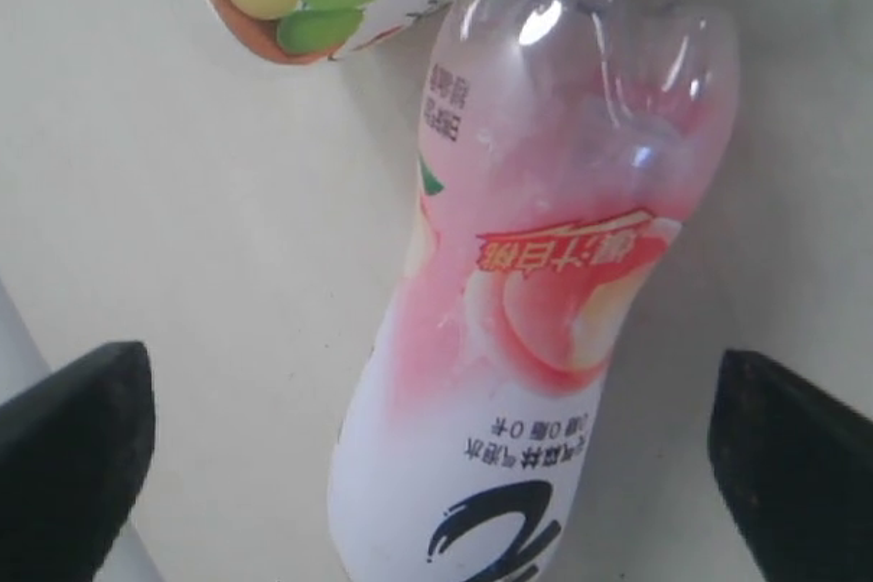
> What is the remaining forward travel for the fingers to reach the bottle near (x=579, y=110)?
Approximately 3.2 cm
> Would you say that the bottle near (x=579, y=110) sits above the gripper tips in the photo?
Yes
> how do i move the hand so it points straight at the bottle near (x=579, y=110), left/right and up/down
2.6 cm to the right; 4.2 cm up
